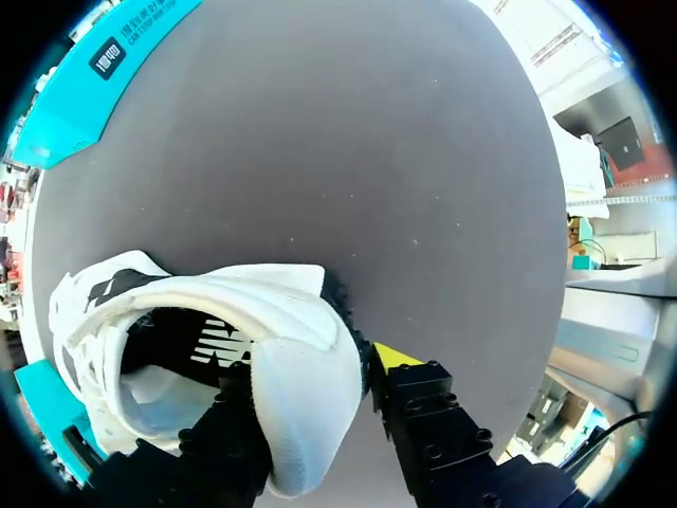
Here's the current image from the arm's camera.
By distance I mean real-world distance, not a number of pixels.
measured distance the spot at (396, 180) to the spot at (200, 150):
161 millimeters
the spot at (284, 200) depth from viewpoint:
152 millimeters
closer to camera (the spot at (200, 150) vs the spot at (496, 302)):
The spot at (200, 150)
